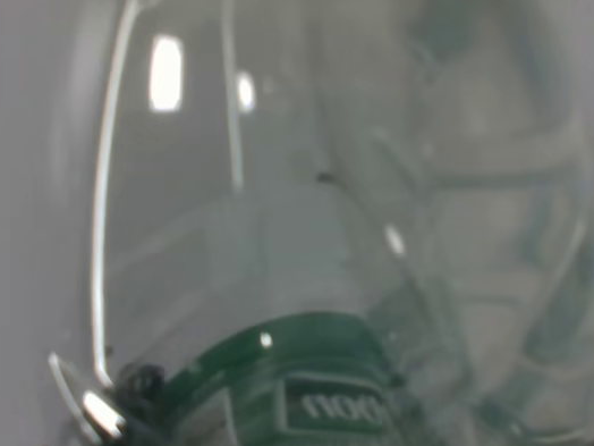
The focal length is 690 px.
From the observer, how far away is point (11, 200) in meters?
0.29

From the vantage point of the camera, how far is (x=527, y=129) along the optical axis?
0.35 m

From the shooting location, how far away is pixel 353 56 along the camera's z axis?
0.36 m

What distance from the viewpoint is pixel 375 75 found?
0.36m

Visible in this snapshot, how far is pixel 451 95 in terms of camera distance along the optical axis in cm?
36.1

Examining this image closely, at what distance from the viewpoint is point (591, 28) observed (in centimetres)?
33.8
